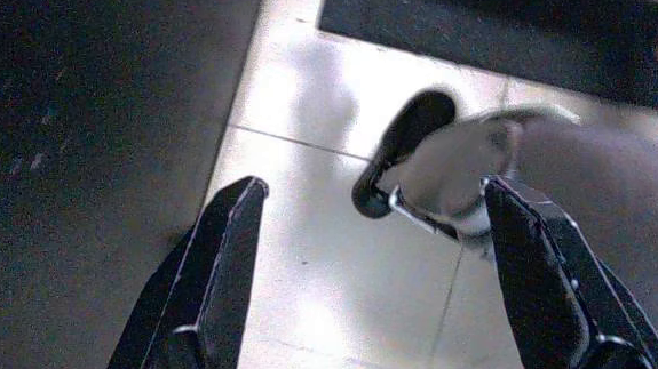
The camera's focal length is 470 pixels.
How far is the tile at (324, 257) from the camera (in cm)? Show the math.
True span ≈ 28.5 cm
Edges: (301, 348), (350, 157)
Span in pixels = √((350 − 301)² + (348 − 157)²) = 197 px
Depth = focal length × true span ÷ span in pixels = 470 × 28.5 ÷ 197 = 68.0 cm
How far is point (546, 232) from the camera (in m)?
0.083
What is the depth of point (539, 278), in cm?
8.3
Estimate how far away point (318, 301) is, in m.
0.657
